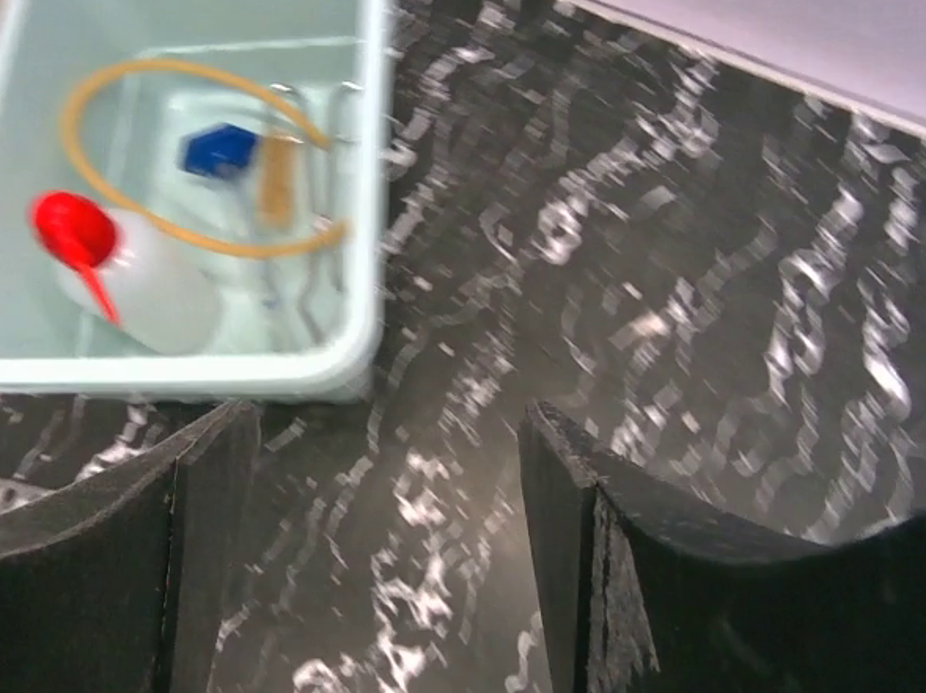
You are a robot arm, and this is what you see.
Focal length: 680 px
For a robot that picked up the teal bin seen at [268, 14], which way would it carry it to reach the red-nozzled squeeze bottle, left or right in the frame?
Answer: Left
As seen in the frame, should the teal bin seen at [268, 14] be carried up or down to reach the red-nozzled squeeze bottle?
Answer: Down
